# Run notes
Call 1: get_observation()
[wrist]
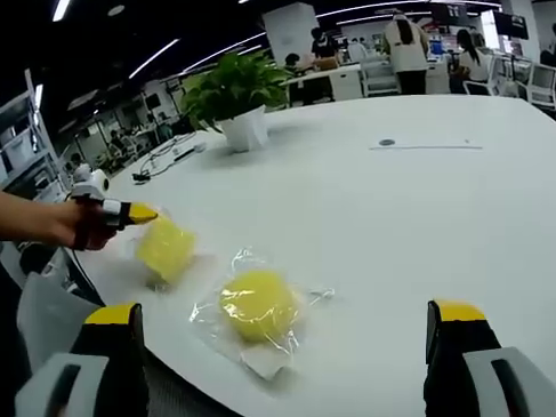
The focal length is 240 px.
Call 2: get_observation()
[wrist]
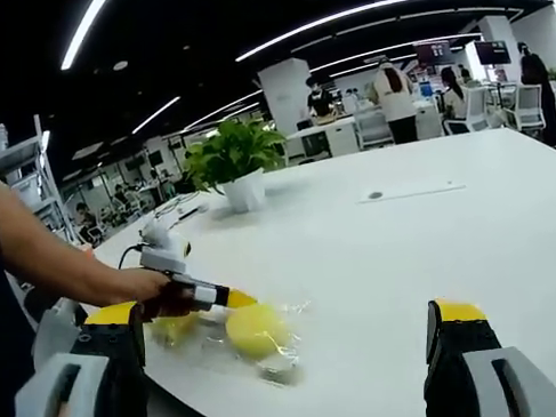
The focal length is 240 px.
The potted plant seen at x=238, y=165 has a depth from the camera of 79.1 cm.
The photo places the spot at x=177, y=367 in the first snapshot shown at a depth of 22.6 cm.
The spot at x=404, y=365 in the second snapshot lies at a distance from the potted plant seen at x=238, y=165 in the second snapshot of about 72.8 cm.
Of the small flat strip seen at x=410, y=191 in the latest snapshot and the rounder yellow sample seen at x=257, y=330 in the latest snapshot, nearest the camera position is the rounder yellow sample.
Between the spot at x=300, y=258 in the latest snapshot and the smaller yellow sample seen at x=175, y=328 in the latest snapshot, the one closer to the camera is the smaller yellow sample seen at x=175, y=328 in the latest snapshot.
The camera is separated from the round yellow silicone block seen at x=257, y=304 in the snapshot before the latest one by 23.8 cm.
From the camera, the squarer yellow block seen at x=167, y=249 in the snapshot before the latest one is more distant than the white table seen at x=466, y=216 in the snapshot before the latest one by 7.7 cm.
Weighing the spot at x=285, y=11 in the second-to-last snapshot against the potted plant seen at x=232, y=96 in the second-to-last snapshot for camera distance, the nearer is the potted plant seen at x=232, y=96 in the second-to-last snapshot.
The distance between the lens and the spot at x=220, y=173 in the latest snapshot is 80.1 cm.
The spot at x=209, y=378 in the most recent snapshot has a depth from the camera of 25.8 cm.
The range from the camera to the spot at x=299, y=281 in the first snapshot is 29.3 cm.
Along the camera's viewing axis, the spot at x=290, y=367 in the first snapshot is 20.2 cm out.
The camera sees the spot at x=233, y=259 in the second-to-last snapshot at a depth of 36.5 cm.
